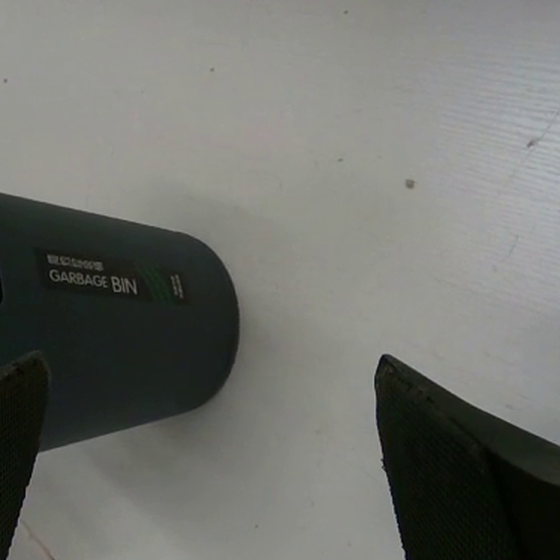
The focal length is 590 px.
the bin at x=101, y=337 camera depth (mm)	352
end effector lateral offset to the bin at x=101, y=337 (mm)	75 left
